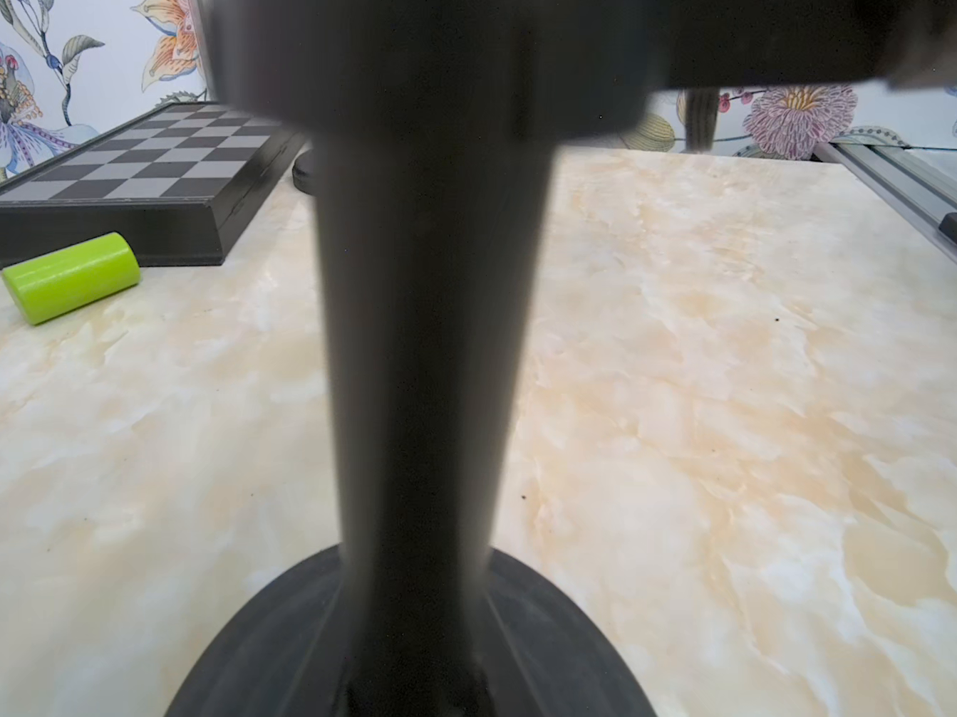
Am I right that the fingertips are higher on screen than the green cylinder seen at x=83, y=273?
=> No.
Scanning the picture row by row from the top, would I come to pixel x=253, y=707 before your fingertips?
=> No.
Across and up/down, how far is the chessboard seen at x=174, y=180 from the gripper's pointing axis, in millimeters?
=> You'd move 164 millimeters left and 26 millimeters up.
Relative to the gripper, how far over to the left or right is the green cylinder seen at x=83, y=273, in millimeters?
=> Estimate: 179 millimeters left.
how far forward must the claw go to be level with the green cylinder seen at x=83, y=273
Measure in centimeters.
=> 18.5 centimeters or so.
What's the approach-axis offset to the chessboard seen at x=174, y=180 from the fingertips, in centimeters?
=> About 27.7 centimeters along the axis.
